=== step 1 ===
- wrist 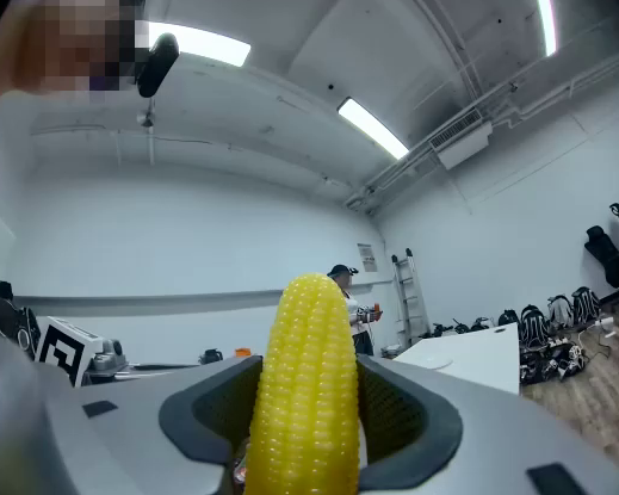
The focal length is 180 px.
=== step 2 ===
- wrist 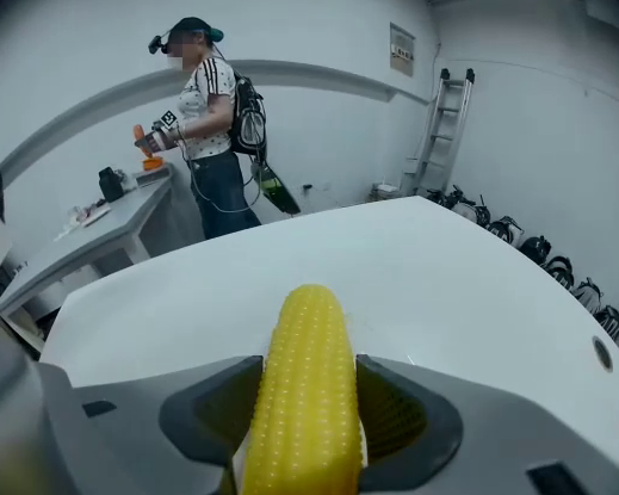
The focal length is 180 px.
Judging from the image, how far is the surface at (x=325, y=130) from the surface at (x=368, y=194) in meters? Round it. 0.9 meters.
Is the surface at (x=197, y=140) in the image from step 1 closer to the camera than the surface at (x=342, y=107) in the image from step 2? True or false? False.
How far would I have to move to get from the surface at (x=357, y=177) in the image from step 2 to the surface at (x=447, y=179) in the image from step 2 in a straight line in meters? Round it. 1.2 meters.
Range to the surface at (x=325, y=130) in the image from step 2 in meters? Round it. 1.5 meters.
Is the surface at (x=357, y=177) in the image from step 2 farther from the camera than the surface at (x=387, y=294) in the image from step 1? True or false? False.
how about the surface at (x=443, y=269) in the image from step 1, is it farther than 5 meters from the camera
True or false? False.
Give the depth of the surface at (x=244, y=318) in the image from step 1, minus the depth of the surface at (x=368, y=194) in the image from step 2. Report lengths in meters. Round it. -0.5 meters.
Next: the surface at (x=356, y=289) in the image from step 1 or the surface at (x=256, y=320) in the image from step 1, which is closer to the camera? The surface at (x=256, y=320) in the image from step 1.
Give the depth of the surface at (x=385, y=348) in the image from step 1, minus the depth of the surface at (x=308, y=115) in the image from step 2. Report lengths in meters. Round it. 0.9 meters.
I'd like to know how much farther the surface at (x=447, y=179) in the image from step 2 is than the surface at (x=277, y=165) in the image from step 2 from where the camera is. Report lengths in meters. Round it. 0.4 meters.
